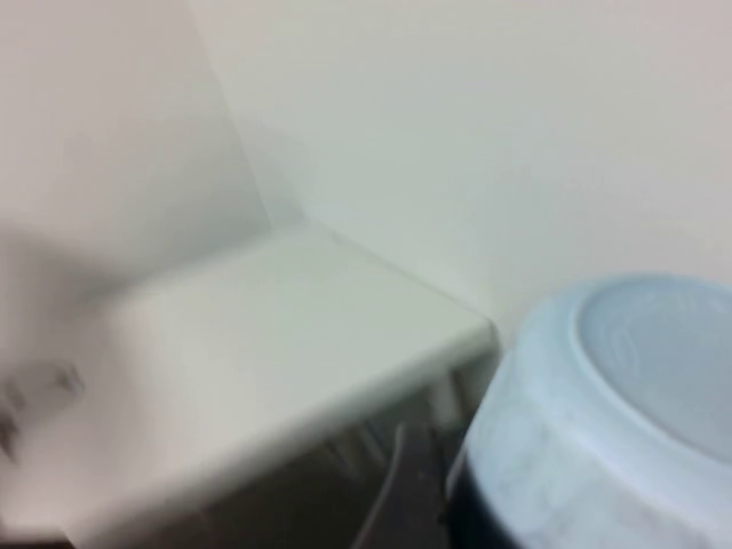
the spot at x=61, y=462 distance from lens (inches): 28
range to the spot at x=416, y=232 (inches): 30
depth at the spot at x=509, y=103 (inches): 21
